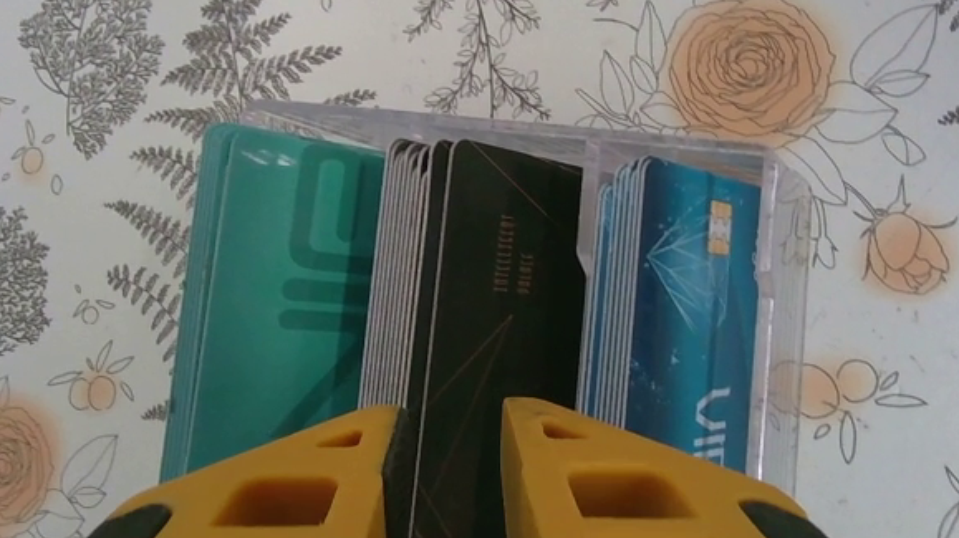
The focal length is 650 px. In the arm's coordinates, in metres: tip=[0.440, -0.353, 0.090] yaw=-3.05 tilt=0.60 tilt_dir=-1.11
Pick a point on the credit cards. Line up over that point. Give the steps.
Credit cards: pixel (679, 292)
Going straight down, the gripper lands at: (487, 399)
Error right in the image ≈ 0.035 m
Error up in the image ≈ 0.018 m
Image right, in the arm's axes = (cos(yaw), sin(yaw)) = (cos(-3.05), sin(-3.05)) = (-0.996, -0.091)
Image up, in the arm's axes = (-sin(yaw), cos(yaw)) = (0.091, -0.996)
Move = error right · image right + error up · image up = 0.035 · (-0.996, -0.091) + 0.018 · (0.091, -0.996) = (-0.033, -0.021) m
Target = tip + move = (0.440, -0.353) + (-0.033, -0.021) = (0.407, -0.374) m
Length of the move = √((-0.033)² + (-0.021)²) = 0.039 m
Lined up before the move (within 0.02 m)? 0.039 ≥ 0.02, so no
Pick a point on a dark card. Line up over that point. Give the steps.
Dark card: pixel (497, 275)
Going straight down, the gripper lands at: (487, 399)
Error right in the image ≈ 0.002 m
Error up in the image ≈ 0.022 m
Image right, in the arm's axes = (cos(yaw), sin(yaw)) = (cos(-3.05), sin(-3.05)) = (-0.996, -0.091)
Image up, in the arm's axes = (-sin(yaw), cos(yaw)) = (0.091, -0.996)
Move = error right · image right + error up · image up = 0.002 · (-0.996, -0.091) + 0.022 · (0.091, -0.996) = (0.000, -0.022) m
Target = tip + move = (0.440, -0.353) + (0.000, -0.022) = (0.440, -0.375) m
Length of the move = √(0.000² + (-0.022)²) = 0.022 m
Lined up before the move (within 0.02 m)? 0.022 ≥ 0.02, so no
